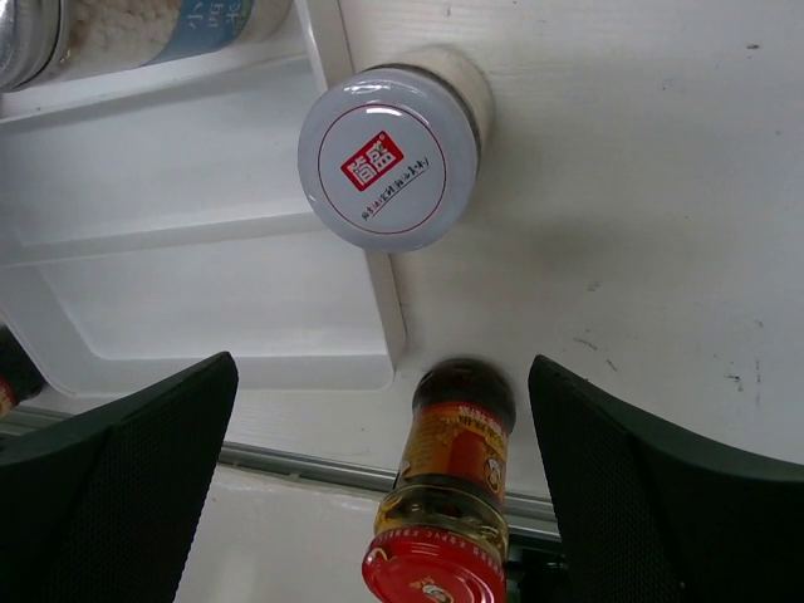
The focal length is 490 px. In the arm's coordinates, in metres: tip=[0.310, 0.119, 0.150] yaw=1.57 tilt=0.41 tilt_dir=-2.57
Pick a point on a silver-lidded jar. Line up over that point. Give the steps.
Silver-lidded jar: pixel (54, 40)
Spot straight below the gripper: (451, 210)
Gap right in the image ≈ -0.078 m
Gap up in the image ≈ 0.086 m
Image right, in the arm's axes = (cos(yaw), sin(yaw)) = (cos(1.57), sin(1.57)) = (0.001, 1.000)
Image up, in the arm's axes = (-sin(yaw), cos(yaw)) = (-1.000, 0.001)
Move = gap right · image right + gap up · image up = -0.078 · (0.001, 1.000) + 0.086 · (-1.000, 0.001) = (-0.086, -0.078) m
New position = tip + move = (0.310, 0.119) + (-0.086, -0.078) = (0.224, 0.041) m
Distance to move = √((-0.086)² + (-0.078)²) = 0.116 m
Lined up to begin with (within 0.02 m)? 0.116 ≥ 0.02, so no
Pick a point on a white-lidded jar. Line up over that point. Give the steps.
White-lidded jar: pixel (392, 143)
Spot straight below the gripper: (451, 210)
Gap right in the image ≈ -0.008 m
Gap up in the image ≈ 0.055 m
Image right, in the arm's axes = (cos(yaw), sin(yaw)) = (cos(1.57), sin(1.57)) = (0.001, 1.000)
Image up, in the arm's axes = (-sin(yaw), cos(yaw)) = (-1.000, 0.001)
Move = gap right · image right + gap up · image up = -0.008 · (0.001, 1.000) + 0.055 · (-1.000, 0.001) = (-0.055, -0.008) m
New position = tip + move = (0.310, 0.119) + (-0.055, -0.008) = (0.255, 0.111) m
Distance to move = √((-0.055)² + (-0.008)²) = 0.056 m
Lined up to begin with (within 0.02 m)? 0.056 ≥ 0.02, so no
